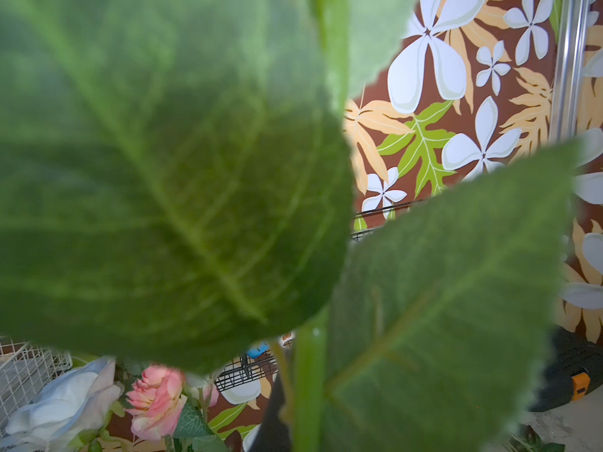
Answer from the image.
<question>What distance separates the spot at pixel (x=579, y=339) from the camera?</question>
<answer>~0.613 m</answer>
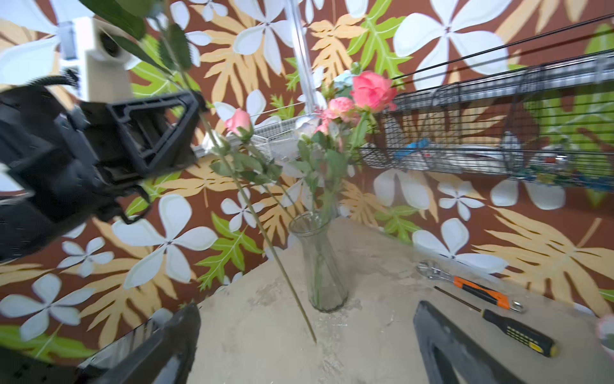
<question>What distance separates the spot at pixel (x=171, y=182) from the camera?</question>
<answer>~0.624 m</answer>
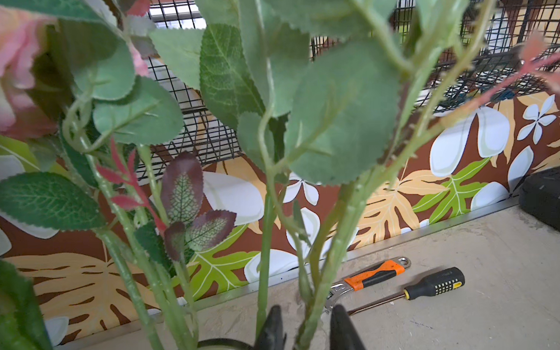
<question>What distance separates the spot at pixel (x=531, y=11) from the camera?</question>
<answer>~0.354 m</answer>
